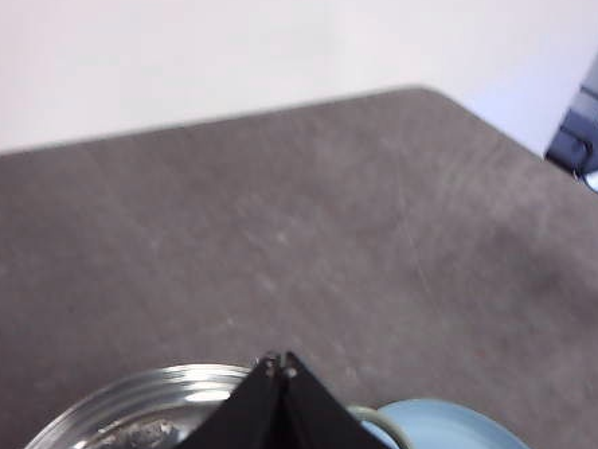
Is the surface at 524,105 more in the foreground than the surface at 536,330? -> no
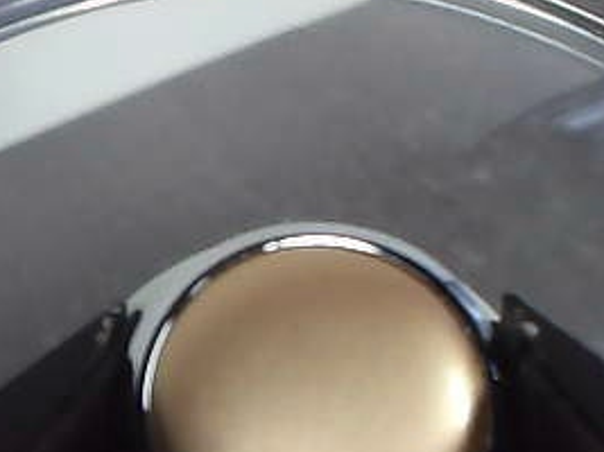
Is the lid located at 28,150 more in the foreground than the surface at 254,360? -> no
